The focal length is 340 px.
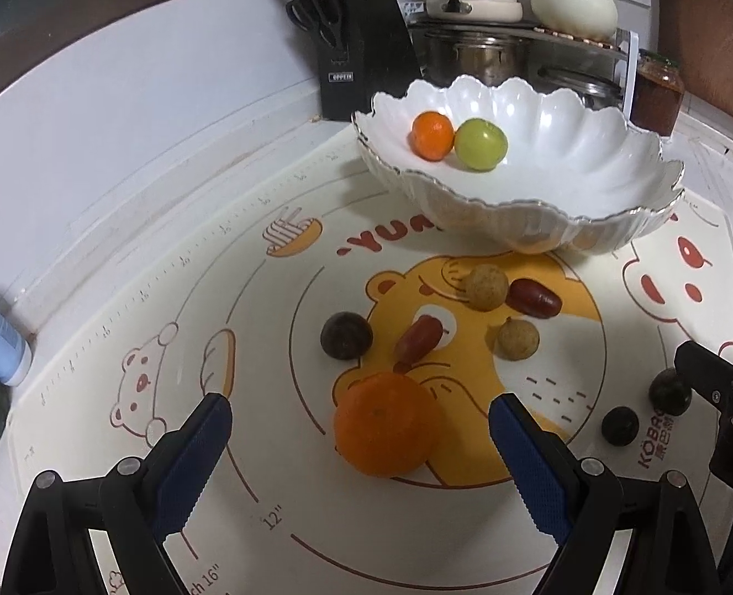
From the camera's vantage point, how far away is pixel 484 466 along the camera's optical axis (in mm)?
138

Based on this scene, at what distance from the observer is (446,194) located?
0.560 feet

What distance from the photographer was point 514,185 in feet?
0.877

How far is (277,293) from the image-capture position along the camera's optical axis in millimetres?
231

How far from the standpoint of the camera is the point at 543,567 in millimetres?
99

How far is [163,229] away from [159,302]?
12.4 centimetres

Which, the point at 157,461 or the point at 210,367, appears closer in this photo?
the point at 157,461

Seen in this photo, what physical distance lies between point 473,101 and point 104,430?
1.512 ft

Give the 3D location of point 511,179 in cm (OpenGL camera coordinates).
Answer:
(13.1, 10.7, -27.4)

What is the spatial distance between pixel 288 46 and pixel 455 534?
56.0 cm

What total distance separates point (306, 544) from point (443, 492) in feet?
0.223

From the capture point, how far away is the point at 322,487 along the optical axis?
0.468 feet

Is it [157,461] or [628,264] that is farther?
[628,264]

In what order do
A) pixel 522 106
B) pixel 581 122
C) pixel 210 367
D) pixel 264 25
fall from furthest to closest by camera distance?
pixel 264 25 → pixel 522 106 → pixel 581 122 → pixel 210 367

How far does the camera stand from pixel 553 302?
0.580ft

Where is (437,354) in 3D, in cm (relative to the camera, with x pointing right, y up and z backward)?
(3.9, -3.1, -18.3)

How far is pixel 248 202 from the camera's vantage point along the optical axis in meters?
0.323
